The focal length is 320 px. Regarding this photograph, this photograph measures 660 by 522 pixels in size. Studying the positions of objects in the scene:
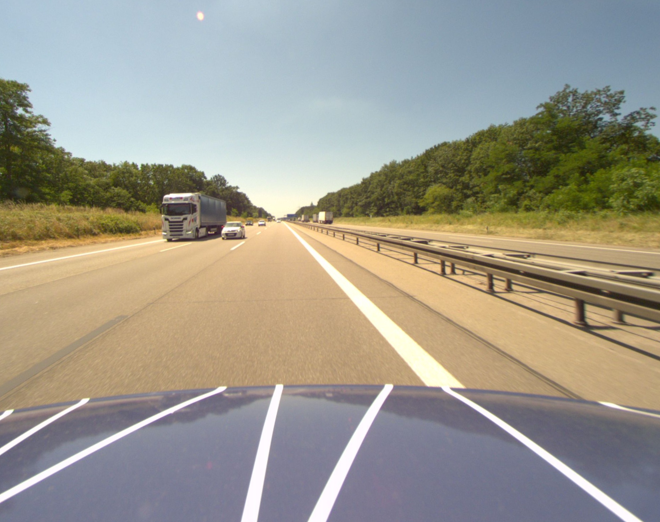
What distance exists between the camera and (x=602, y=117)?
54207 mm

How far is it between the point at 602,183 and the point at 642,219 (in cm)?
1590

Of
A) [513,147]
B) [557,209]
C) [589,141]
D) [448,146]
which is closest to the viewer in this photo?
[557,209]

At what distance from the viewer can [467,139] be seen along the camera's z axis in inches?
2785

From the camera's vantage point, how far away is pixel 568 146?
51.4 m

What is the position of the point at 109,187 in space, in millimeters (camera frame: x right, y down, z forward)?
(-49655, -16236, 64115)

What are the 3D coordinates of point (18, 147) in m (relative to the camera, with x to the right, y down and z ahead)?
(-28.16, -10.02, 24.06)

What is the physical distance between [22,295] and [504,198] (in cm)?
5630

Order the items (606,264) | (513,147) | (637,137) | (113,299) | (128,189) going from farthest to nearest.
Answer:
(128,189) > (637,137) > (513,147) > (606,264) > (113,299)

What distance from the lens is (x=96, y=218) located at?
26144mm

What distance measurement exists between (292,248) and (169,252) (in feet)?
21.2

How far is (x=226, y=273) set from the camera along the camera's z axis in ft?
31.8

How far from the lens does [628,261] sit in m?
14.5

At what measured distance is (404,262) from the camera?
38.6 ft

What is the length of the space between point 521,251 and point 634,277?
24.4 feet

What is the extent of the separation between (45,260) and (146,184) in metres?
60.5

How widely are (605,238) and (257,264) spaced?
27399 millimetres

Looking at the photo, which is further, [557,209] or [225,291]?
[557,209]

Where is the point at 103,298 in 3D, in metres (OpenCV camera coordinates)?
(-5.10, 0.85, 6.63)

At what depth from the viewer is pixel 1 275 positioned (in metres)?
9.50

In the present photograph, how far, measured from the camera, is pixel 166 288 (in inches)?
304

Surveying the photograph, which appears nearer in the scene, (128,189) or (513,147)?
(513,147)

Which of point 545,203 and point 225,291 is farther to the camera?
point 545,203
